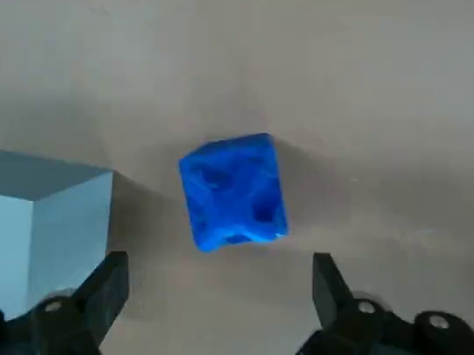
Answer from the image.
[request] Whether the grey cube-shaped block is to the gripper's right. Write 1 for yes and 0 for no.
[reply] 0
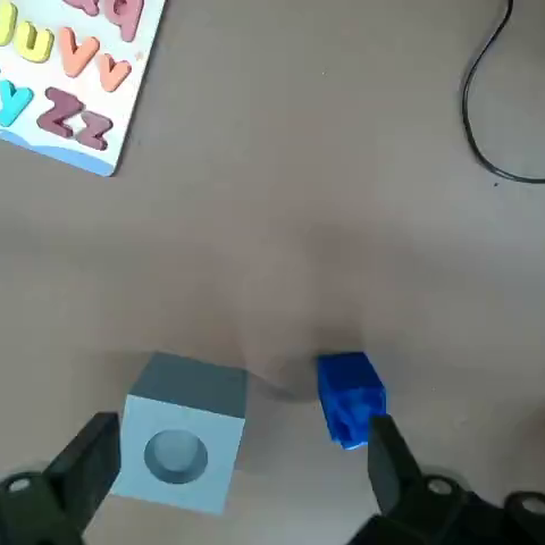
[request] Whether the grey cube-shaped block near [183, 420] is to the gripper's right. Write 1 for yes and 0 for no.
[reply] 0
